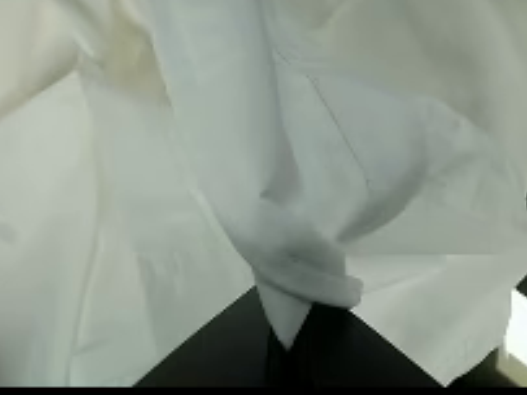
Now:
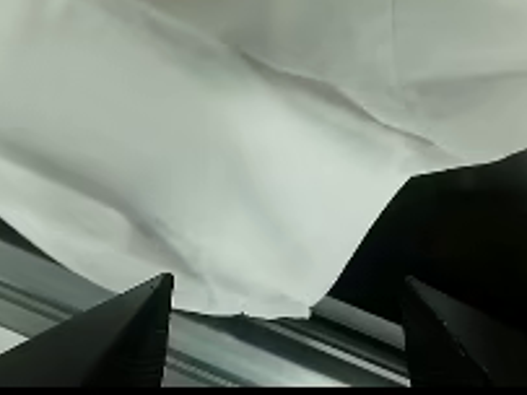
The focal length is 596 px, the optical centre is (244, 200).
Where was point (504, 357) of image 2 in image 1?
on the gripper
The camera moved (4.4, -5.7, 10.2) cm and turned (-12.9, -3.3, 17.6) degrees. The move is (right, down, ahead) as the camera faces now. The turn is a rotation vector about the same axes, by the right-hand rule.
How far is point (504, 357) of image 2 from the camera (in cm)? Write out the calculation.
Match in image 1: it moves with the camera, so can't triangulate
Depth by eye: about 12.0 cm
